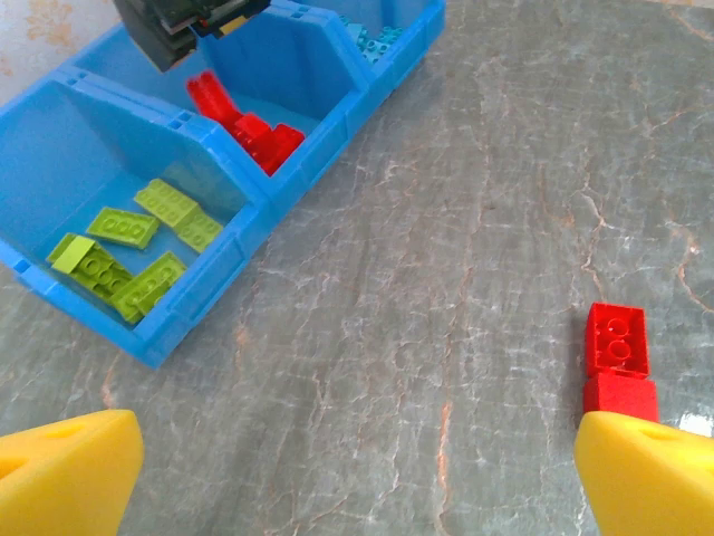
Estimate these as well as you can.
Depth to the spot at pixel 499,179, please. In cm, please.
40.0 cm
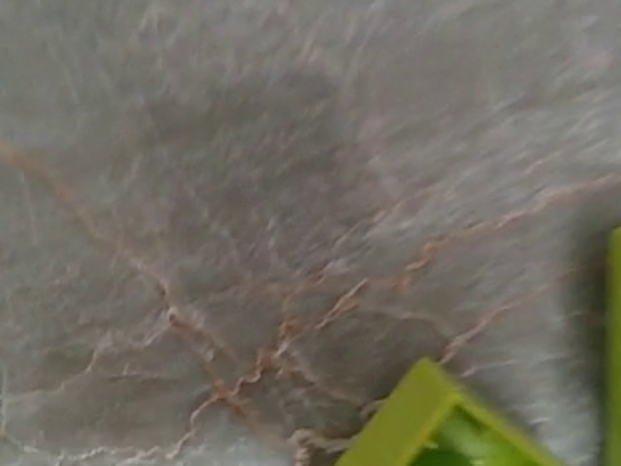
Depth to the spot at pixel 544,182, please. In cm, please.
12.3 cm
